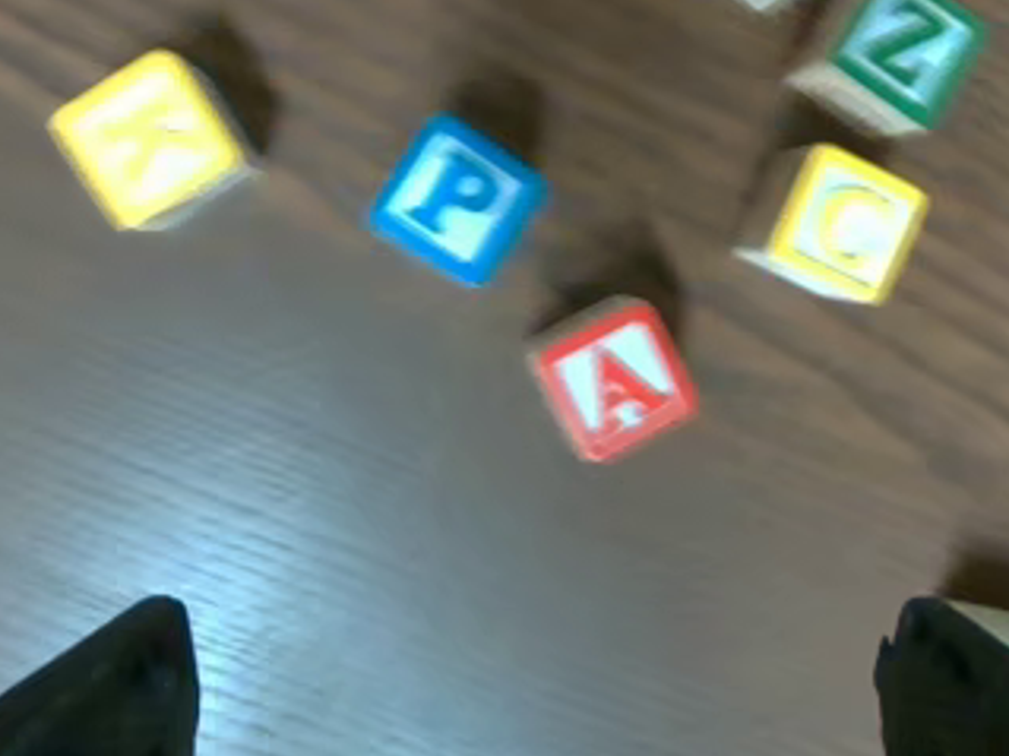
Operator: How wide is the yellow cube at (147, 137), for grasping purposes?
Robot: 0.034 m
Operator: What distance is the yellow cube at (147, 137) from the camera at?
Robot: 0.228 m
